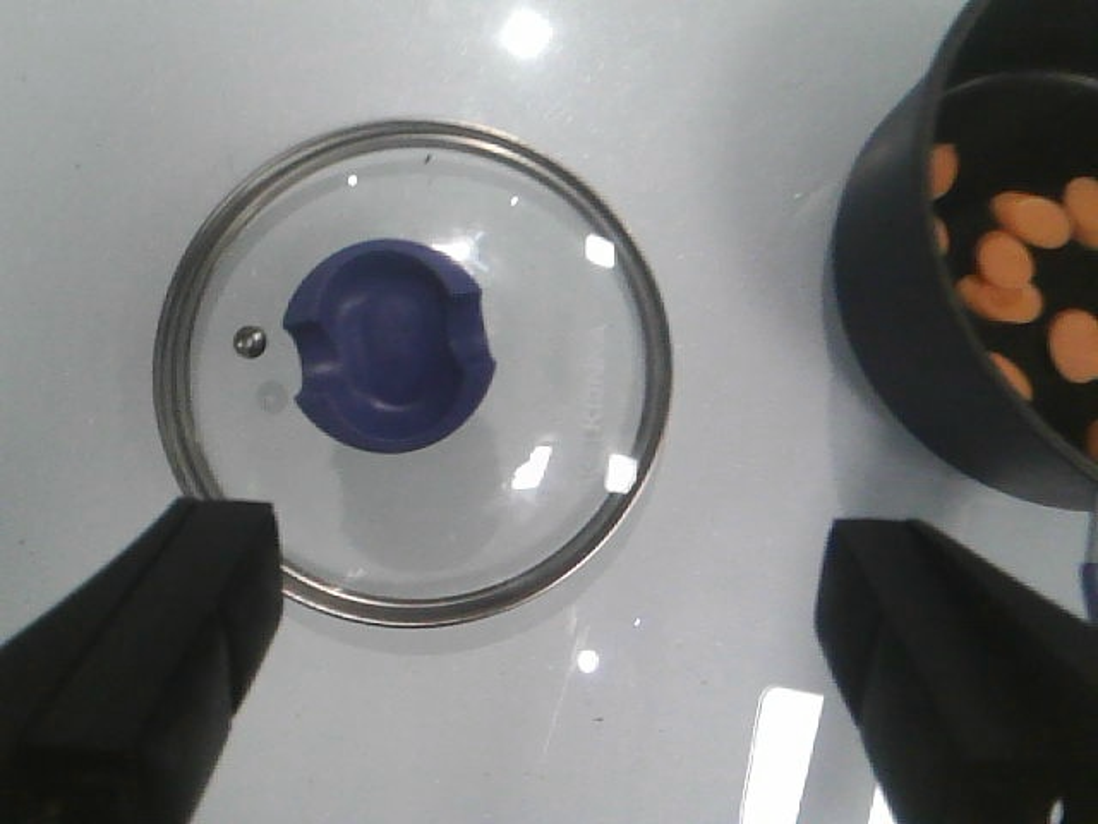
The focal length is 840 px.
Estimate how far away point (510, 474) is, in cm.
28.7
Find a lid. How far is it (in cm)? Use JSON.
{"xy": [414, 351], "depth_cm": 24.0}
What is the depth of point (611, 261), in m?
0.297
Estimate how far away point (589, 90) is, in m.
0.306
